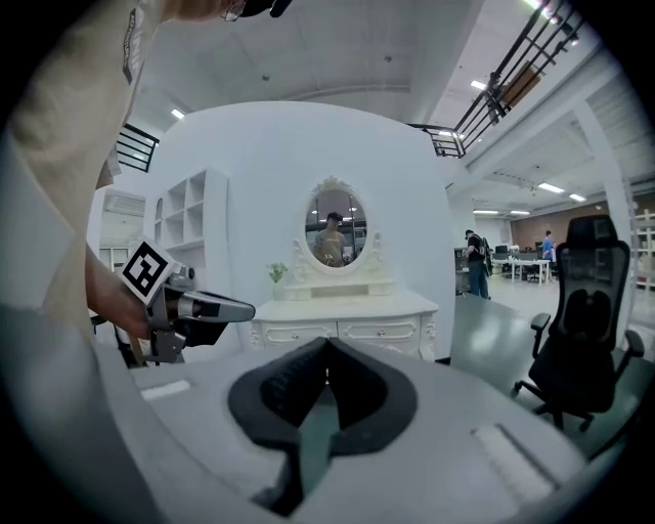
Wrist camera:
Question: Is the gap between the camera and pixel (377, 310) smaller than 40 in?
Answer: yes

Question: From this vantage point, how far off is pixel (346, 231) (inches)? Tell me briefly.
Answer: From the viewpoint of this photo, pixel (346, 231) is 44.9 in away.

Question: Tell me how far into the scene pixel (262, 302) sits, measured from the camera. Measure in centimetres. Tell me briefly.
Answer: Looking through the camera, pixel (262, 302) is about 125.2 cm away.

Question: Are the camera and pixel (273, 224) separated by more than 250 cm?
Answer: no

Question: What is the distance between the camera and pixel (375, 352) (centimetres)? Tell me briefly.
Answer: Pixel (375, 352) is at a depth of 8.2 cm.

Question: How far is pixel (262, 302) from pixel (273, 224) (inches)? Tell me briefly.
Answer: A straight line from pixel (262, 302) to pixel (273, 224) would be 26.3 in long.

